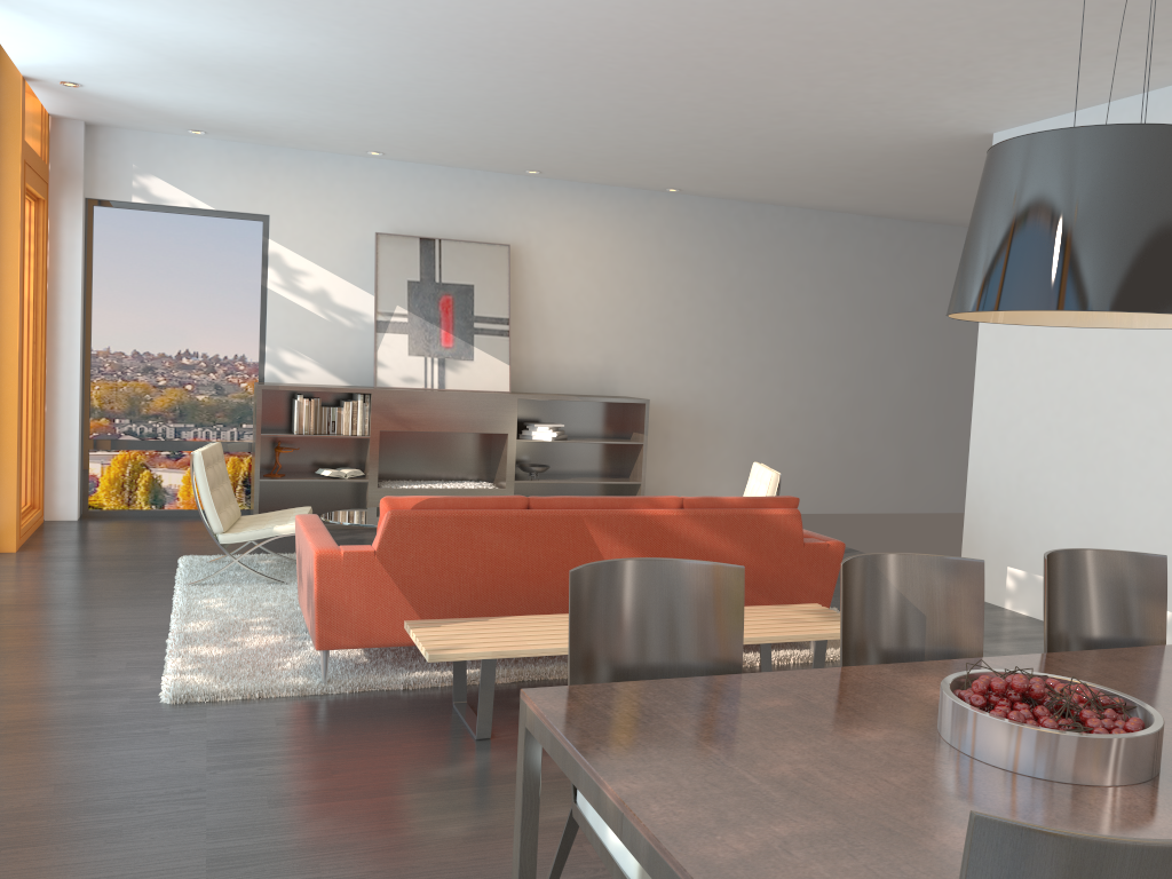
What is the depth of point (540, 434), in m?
9.058
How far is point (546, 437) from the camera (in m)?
9.061
